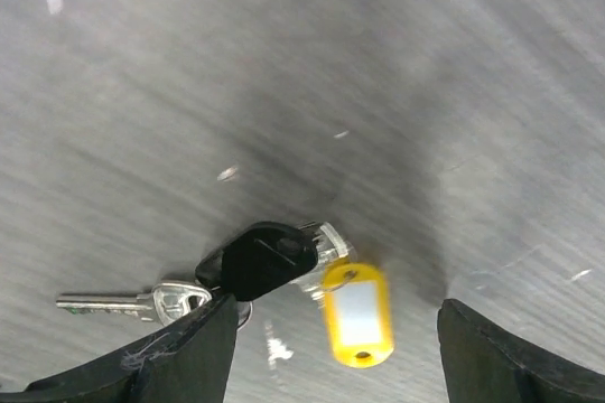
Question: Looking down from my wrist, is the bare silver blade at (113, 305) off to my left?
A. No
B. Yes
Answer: B

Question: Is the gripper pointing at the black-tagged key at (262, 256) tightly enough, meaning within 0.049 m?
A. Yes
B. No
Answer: A

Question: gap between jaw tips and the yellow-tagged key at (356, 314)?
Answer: 0.8 cm.

